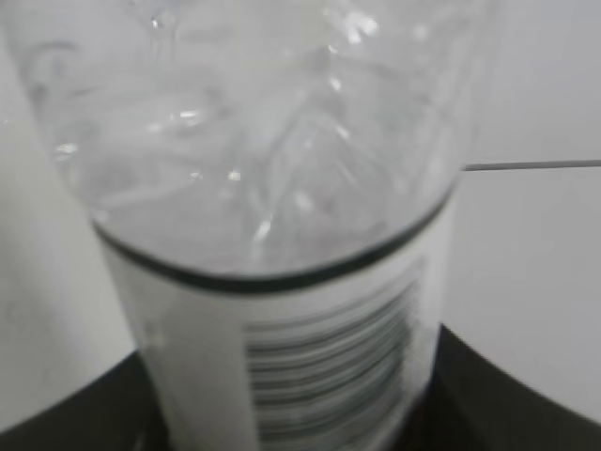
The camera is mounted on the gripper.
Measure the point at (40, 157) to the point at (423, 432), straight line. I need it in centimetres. 19.6
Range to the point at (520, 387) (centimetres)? 7.1
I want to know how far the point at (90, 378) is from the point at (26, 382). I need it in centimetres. 4.2
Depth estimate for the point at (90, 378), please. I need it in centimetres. 22.9
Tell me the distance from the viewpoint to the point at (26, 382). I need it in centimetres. 19.0
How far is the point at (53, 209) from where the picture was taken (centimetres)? 20.9
